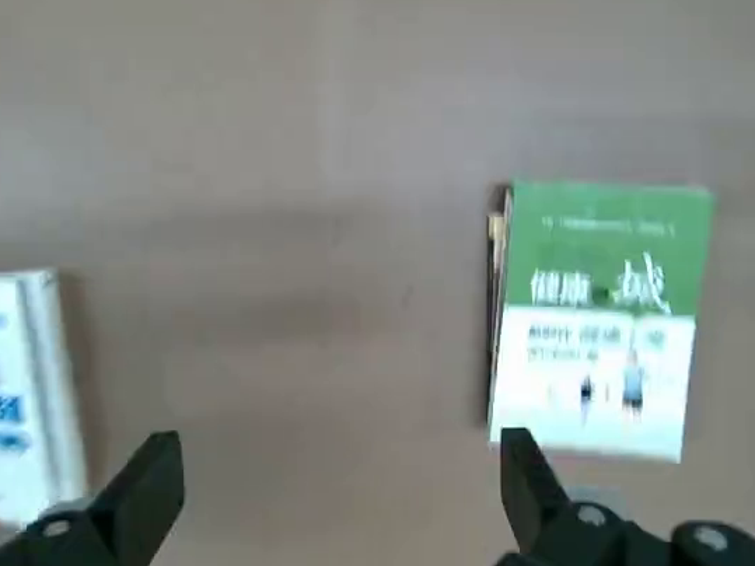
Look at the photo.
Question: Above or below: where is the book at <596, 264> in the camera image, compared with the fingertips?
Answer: above

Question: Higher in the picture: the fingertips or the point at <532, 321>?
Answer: the point at <532, 321>

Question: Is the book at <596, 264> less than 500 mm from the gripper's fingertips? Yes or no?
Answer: yes

